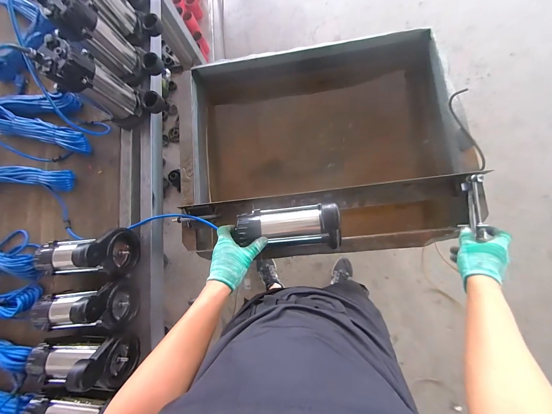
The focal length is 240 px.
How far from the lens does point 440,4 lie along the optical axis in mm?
1437

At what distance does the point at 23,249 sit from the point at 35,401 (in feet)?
1.295

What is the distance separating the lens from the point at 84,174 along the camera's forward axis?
2.392 ft

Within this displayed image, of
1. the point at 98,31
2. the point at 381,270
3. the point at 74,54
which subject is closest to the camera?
the point at 74,54

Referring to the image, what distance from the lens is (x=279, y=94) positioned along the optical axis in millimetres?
780

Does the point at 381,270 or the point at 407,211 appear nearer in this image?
the point at 407,211

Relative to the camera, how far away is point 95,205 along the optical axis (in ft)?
2.340

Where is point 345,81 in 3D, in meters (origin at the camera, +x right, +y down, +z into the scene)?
(0.224, -0.402, 0.775)

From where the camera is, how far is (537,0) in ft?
4.289

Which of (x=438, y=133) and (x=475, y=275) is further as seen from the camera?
(x=438, y=133)

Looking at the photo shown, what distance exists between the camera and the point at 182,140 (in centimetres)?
69.6

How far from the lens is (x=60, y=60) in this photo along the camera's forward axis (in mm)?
514

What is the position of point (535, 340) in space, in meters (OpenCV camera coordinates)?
(1.181, 0.608, 1.097)

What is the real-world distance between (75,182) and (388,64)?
1.004 meters

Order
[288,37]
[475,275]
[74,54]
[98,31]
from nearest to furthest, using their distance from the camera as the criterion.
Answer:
[475,275] → [74,54] → [98,31] → [288,37]

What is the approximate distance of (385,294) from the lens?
4.183ft

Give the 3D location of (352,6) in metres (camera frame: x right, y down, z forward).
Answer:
(0.473, -1.246, 1.496)

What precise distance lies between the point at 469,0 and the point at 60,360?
2.425 metres

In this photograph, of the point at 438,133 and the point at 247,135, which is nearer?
the point at 438,133

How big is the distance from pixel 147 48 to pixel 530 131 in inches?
75.16

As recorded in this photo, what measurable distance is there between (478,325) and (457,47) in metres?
1.698

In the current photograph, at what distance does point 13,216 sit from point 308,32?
1700mm

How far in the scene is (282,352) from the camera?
0.303m
